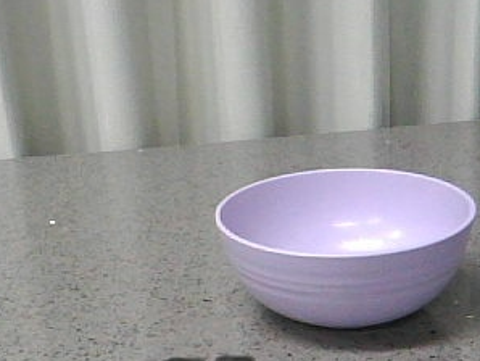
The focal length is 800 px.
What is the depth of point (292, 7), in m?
0.804
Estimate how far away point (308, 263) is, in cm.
36.9
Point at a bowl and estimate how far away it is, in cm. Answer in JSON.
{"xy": [329, 237], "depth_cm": 48.0}
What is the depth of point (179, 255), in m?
0.534
